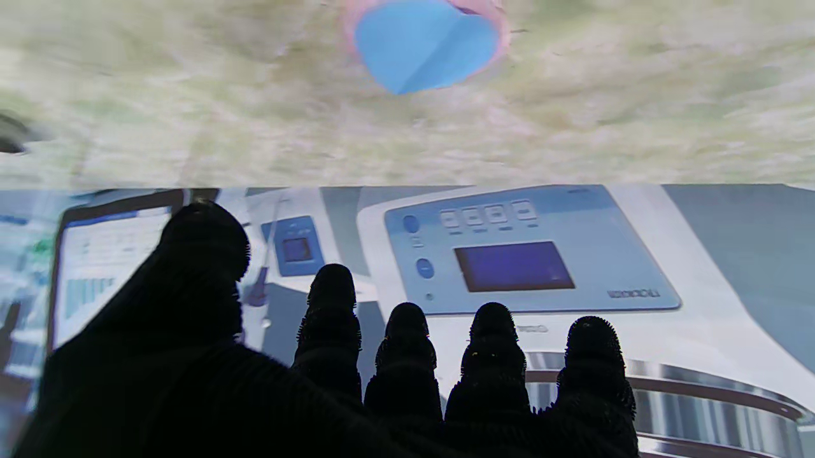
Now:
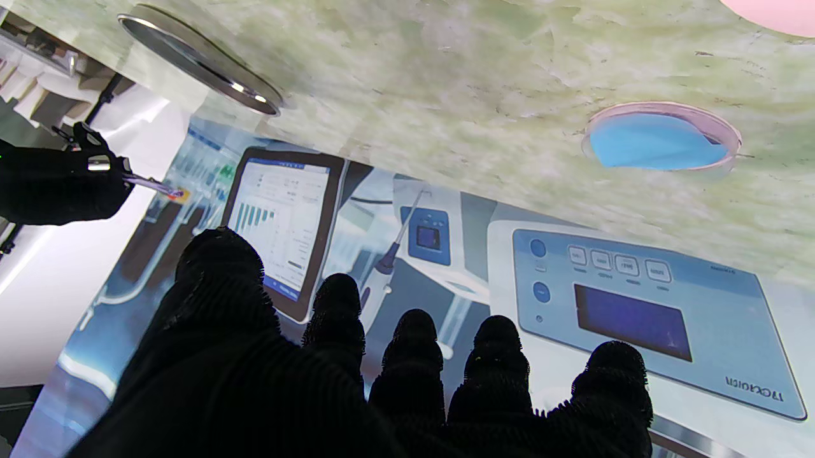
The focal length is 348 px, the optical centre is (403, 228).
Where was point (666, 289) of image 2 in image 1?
[535, 225]
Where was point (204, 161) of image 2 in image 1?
[7, 243]
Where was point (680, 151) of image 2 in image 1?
[454, 47]
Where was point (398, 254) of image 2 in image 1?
[269, 279]
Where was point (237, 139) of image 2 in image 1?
[48, 204]
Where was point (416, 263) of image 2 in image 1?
[290, 282]
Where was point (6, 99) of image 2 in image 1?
out of view
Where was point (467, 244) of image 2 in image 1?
[339, 244]
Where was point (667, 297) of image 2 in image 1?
[538, 233]
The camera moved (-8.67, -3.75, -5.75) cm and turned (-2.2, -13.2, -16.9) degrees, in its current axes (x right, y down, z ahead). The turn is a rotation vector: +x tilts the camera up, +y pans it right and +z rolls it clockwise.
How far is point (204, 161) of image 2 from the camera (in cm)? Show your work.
Same point in image 1: (7, 243)
Lens distortion: too large to triangulate
Estimated depth ≈ 101.7 cm
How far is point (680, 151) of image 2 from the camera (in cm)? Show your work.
Same point in image 1: (454, 47)
Lens distortion: small
Without the rotation = (454, 47) rotated by (2.2, 13.2, 16.9) degrees = (601, 52)
Disparity in y = 52 - 151 = -99 px
Pixels from centre = 52 - 228 = -176 px
Depth = (focal length × move down - pixels from centre × move ahead) / disparity = (348 × (-3.75) - (-176) × (-5.75)) / (-99) = (-1305 - 1012) / (-99) = -2317 / (-99) = 23.4 cm
